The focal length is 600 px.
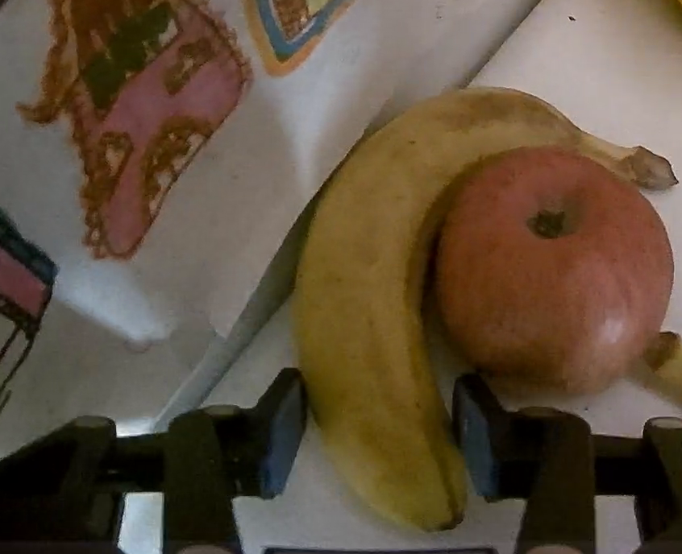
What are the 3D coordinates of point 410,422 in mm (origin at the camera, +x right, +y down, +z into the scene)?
(17, 36, 144)

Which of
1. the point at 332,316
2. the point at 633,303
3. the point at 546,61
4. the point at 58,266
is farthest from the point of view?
the point at 546,61

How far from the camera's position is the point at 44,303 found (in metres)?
0.10

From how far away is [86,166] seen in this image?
3.61 inches

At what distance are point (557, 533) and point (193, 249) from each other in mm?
94

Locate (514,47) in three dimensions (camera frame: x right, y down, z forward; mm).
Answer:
(74, -98, 236)

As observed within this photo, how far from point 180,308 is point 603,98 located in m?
0.19

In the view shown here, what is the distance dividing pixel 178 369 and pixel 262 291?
40 mm

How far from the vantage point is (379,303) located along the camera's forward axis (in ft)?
0.50

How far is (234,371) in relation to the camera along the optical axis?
6.90 inches

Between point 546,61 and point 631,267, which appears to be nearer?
point 631,267

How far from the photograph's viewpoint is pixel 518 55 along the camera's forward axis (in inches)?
9.18

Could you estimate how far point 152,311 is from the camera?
0.12 m

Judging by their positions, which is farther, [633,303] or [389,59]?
[389,59]

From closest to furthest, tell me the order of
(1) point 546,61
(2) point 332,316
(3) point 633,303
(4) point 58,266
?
1. (4) point 58,266
2. (3) point 633,303
3. (2) point 332,316
4. (1) point 546,61

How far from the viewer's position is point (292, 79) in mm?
132

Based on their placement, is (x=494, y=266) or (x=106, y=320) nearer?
(x=106, y=320)

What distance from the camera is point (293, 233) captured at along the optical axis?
0.17 metres

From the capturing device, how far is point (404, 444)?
14.2 cm

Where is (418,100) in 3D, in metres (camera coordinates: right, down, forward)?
(0.027, -0.062, 0.204)

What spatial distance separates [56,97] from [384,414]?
10.4cm

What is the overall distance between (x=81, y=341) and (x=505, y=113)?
0.453 ft
